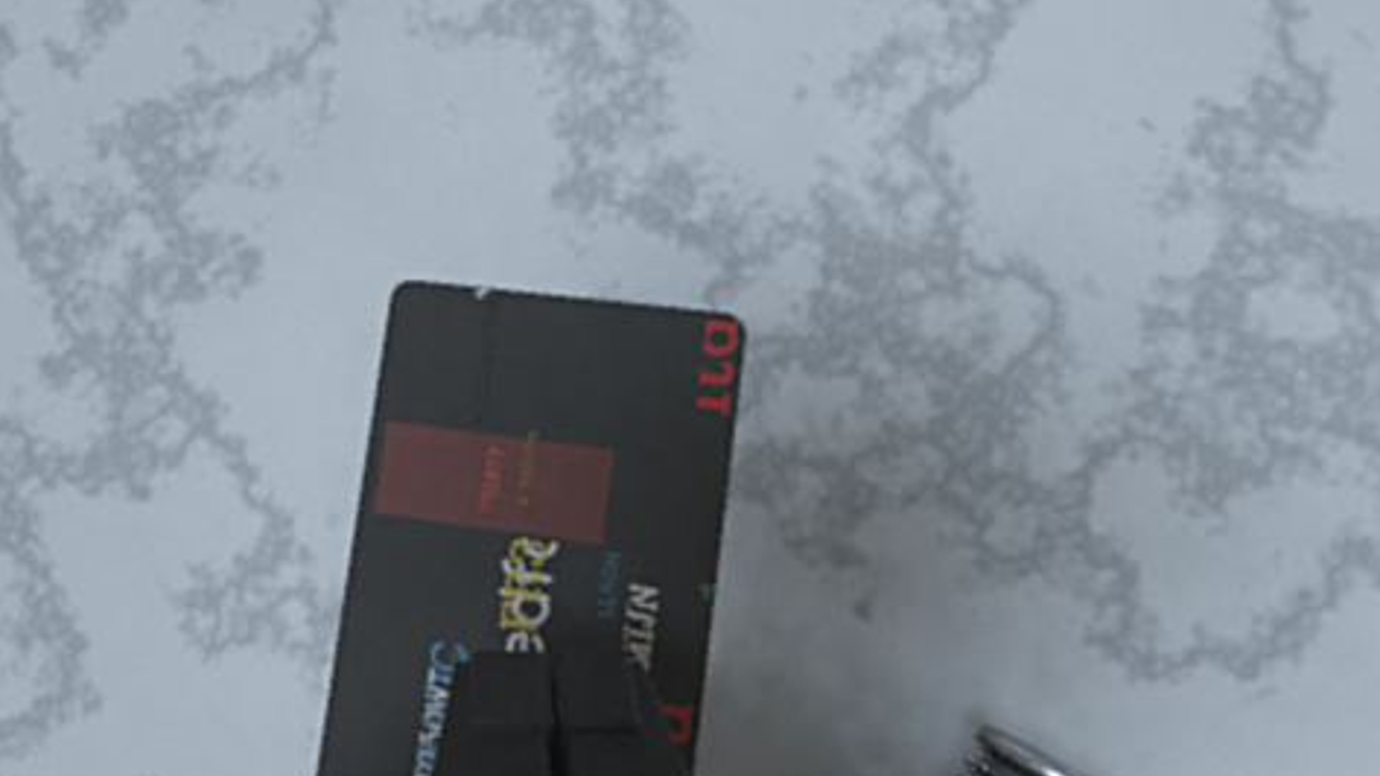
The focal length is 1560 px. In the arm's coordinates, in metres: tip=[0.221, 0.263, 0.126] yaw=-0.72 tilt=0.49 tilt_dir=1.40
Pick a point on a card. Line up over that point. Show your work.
Card: at (529, 509)
Spot straight below the gripper: (611, 717)
Offset right in the picture ≈ -0.013 m
Offset up in the picture ≈ 0.028 m
Picture right, in the arm's axes = (cos(yaw), sin(yaw)) = (cos(-0.72), sin(-0.72)) = (0.752, -0.659)
Picture up, in the arm's axes = (-sin(yaw), cos(yaw)) = (0.659, 0.752)
Move = offset right · picture right + offset up · picture up = -0.013 · (0.752, -0.659) + 0.028 · (0.659, 0.752) = (0.009, 0.030) m
Target = tip + move = (0.221, 0.263) + (0.009, 0.030) = (0.230, 0.293) m
Distance to move = √(0.009² + 0.030²) = 0.031 m
Already lined up (within 0.02 m)? 0.031 ≥ 0.02, so no
